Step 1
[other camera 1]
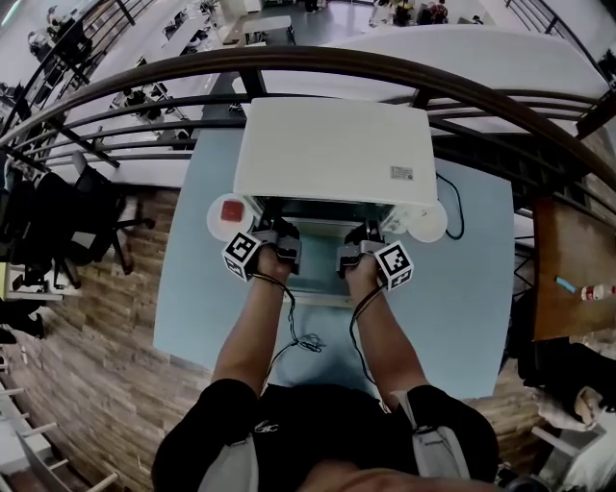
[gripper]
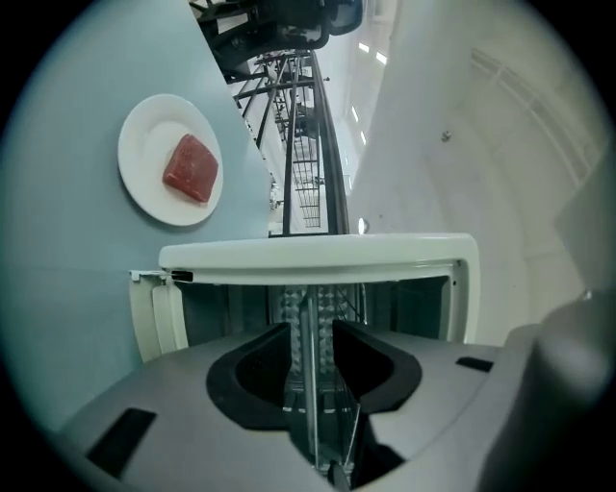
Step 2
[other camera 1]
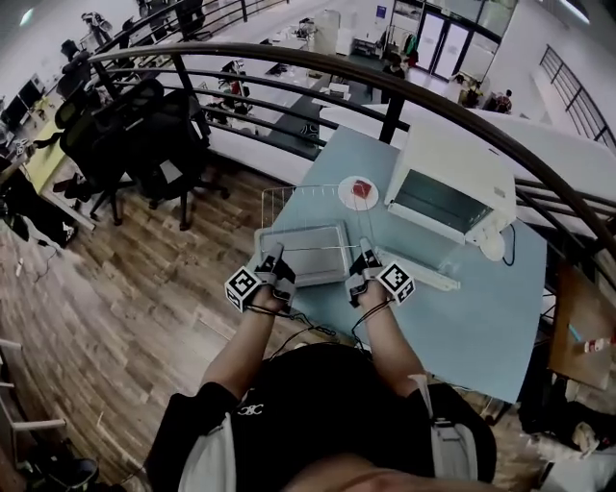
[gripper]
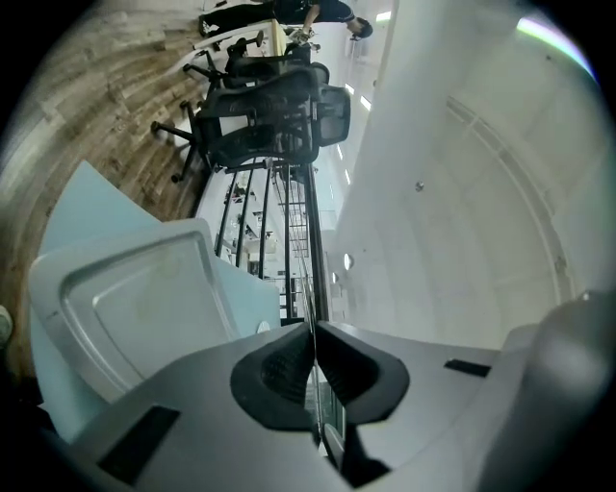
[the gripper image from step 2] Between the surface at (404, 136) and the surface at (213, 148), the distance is 315.2 centimetres.
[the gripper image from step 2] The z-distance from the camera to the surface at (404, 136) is 204.0 centimetres.
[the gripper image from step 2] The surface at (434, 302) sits 240.9 centimetres from the camera.
